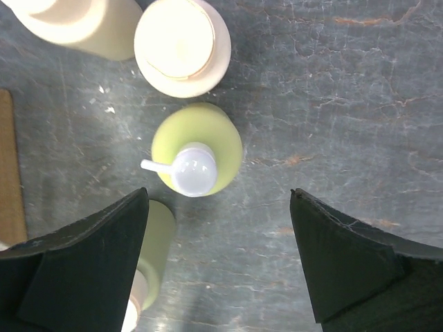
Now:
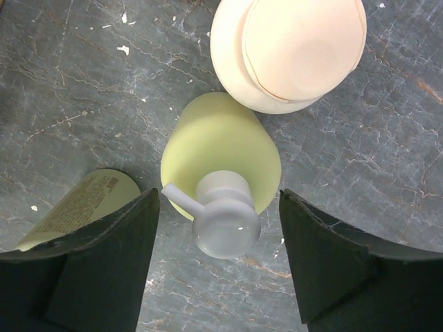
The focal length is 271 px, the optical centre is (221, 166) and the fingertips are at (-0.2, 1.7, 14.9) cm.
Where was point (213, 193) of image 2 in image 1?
[177, 157]
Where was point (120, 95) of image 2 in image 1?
[122, 143]
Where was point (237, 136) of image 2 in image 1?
[194, 121]
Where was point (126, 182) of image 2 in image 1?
[155, 206]
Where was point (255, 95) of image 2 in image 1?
[189, 86]
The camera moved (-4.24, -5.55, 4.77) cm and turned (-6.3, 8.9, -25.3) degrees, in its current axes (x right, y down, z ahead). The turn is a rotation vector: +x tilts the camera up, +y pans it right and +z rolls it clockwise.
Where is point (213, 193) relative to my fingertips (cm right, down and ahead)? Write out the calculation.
Same point in image 1: (177, 157)
Lens distortion: small
With the camera's turn undone = (177, 157) rotated by (6.3, -8.9, 25.3) degrees = (148, 99)
Disparity in y = 99 - 193 = -94 px
Pixels from centre = 99 - 166 = -67 px
Depth = (focal length * move down - pixels from centre * move ahead) / disparity = (271 * (-5.55) - (-67) * 4.77) / (-94) = (-1504.05 - (-319.59)) / (-94) = -1184.46 / (-94) = 12.6 cm
Right of the camera = (x - centre x) * depth / focal length = (213 - 221) * 12.6 / 271 = -0.4 cm
Down from the camera = (y - centre y) * depth / focal length = (193 - 166) * 12.6 / 271 = 1.3 cm
Offset = (right, down, depth) - fingertips = (-0.4, 1.3, 12.6) - (-0.2, 1.7, 14.9) = (-0.2, -0.4, -2.3) cm
Between the fingers? no
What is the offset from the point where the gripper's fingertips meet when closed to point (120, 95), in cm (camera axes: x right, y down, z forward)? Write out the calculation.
Same point in image 1: (122, 143)
Lens distortion: small
With the camera's turn undone = (122, 143) rotated by (6.3, -8.9, 25.3) degrees = (98, 57)
Disparity in y = 57 - 95 = -38 px
Pixels from centre = 57 - 166 = -109 px
Depth = (focal length * move down - pixels from centre * move ahead) / disparity = (271 * (-5.55) - (-109) * 4.77) / (-38) = (-1504.05 - (-519.93)) / (-38) = -984.12 / (-38) = 25.9 cm
Right of the camera = (x - centre x) * depth / focal length = (120 - 221) * 25.9 / 271 = -9.7 cm
Down from the camera = (y - centre y) * depth / focal length = (95 - 166) * 25.9 / 271 = -6.8 cm
Offset = (right, down, depth) - fingertips = (-9.7, -6.8, 25.9) - (-0.2, 1.7, 14.9) = (-9.5, -8.5, 11.0) cm
Between the fingers? no
